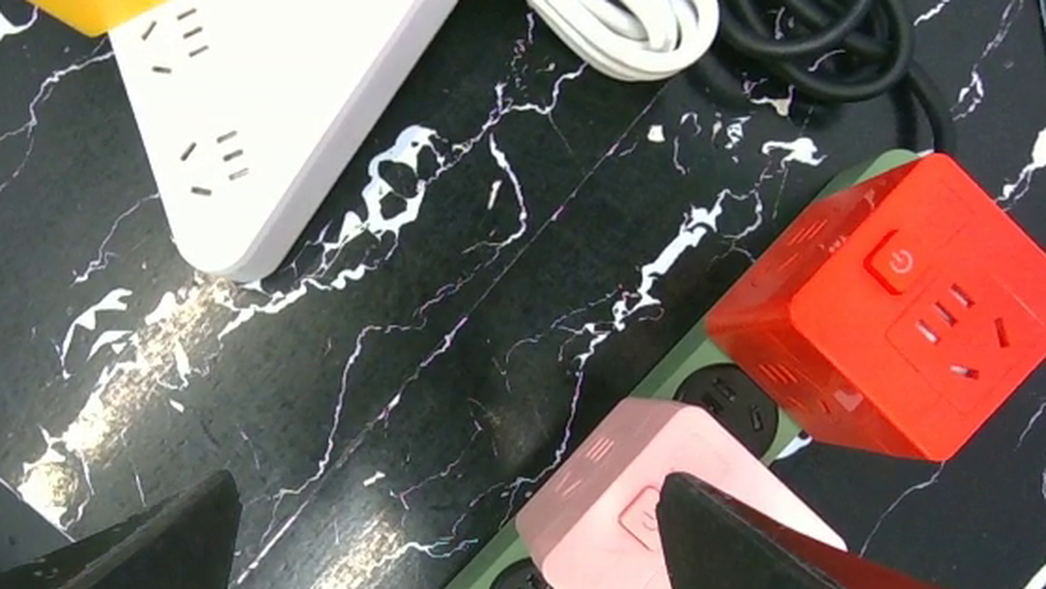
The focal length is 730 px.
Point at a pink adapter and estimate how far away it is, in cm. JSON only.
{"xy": [587, 526], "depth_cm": 18.3}
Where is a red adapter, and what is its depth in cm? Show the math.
Location: (886, 320)
Endpoints: (795, 418), (999, 209)
Apparent span = √((999 − 795)² + (418 − 209)²) = 292 px
Physical span ≈ 7.8 cm
Depth = focal length × physical span ÷ apparent span = 730 × 7.8 ÷ 292 = 19.5 cm
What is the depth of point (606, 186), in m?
0.272
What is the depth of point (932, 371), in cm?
18.5
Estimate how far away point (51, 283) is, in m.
0.268
